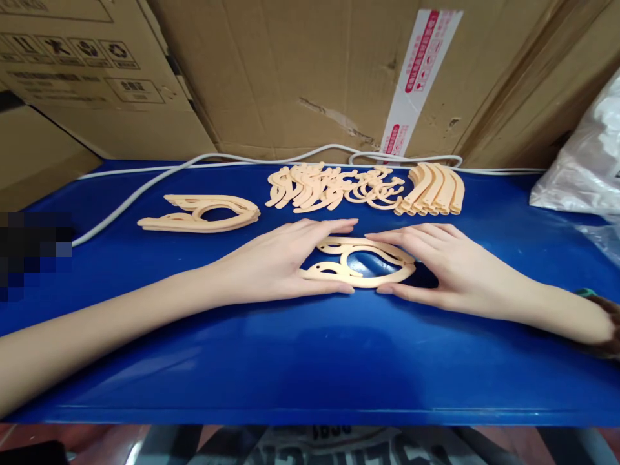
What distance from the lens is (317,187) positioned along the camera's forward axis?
12.00 inches

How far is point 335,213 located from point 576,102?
367 mm

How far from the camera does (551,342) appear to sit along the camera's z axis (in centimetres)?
15.8

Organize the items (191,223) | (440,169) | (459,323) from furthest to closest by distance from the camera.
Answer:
(440,169)
(191,223)
(459,323)

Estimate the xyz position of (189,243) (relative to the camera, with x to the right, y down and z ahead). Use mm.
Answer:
(-140, 16, 267)

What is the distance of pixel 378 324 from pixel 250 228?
0.662 feet

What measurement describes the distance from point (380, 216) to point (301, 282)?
168 mm

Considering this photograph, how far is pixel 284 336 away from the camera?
183 mm

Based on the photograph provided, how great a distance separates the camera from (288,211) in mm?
289

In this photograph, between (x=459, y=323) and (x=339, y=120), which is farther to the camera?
(x=339, y=120)

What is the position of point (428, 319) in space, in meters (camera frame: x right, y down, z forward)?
(0.108, 0.104, 0.180)

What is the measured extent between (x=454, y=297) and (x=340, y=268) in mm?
106

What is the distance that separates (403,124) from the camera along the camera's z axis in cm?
29.9

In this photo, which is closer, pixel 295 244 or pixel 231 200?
pixel 295 244

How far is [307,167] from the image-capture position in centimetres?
33.2

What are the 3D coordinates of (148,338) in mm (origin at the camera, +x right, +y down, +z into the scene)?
(-130, 114, 192)

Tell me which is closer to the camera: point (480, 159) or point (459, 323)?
point (459, 323)

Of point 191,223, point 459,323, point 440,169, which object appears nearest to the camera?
point 459,323

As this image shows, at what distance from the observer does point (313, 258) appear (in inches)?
9.04

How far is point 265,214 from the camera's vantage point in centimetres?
29.0

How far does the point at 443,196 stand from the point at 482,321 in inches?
7.68

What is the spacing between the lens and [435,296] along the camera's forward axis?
16.4 centimetres

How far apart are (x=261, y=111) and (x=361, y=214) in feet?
0.81
